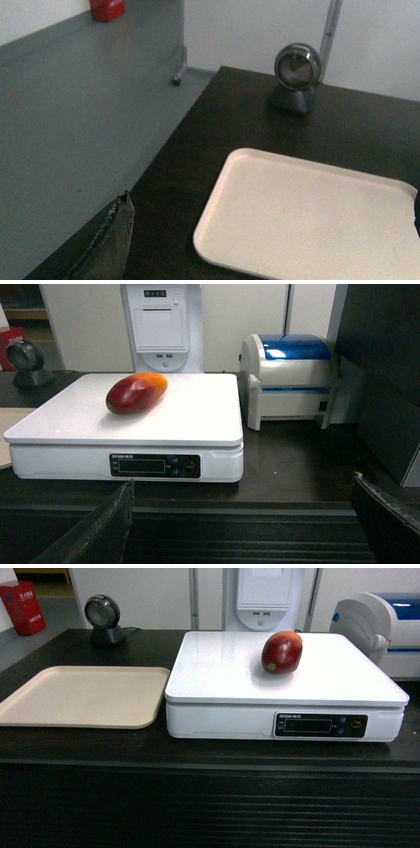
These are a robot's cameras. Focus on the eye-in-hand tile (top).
For the fingers to point straight at the beige rectangular tray at column 318, row 231, how much horizontal and vertical travel is needed? Right: 96 mm; down: 277 mm.
fingertips to the beige rectangular tray at column 318, row 231, forward component along the tool axis only? 248 mm.
